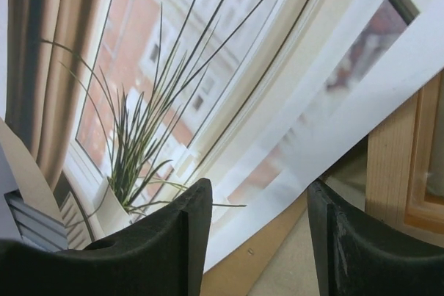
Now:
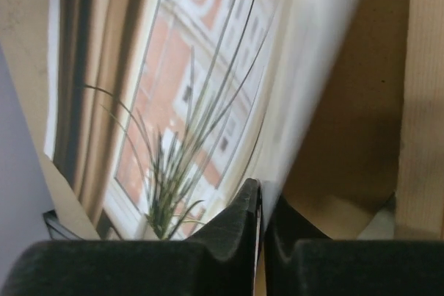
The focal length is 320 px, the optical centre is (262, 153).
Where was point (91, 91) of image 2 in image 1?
[48, 46]
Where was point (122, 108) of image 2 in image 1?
[84, 66]
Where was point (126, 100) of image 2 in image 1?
[88, 58]
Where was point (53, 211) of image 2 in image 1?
[15, 191]
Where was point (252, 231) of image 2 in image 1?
on the gripper
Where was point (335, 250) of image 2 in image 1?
on the gripper
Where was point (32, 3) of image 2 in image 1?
out of view
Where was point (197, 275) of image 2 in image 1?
on the gripper
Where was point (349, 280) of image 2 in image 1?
on the gripper
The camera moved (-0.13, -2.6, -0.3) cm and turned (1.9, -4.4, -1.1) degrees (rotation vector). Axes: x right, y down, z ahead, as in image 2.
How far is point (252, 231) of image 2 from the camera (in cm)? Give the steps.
Same point in image 1: it moves with the camera, so can't triangulate
Depth by eye ≈ 9.2 cm
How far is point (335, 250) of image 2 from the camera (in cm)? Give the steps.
Same point in image 1: it moves with the camera, so can't triangulate
Depth by eye ≈ 3.3 cm
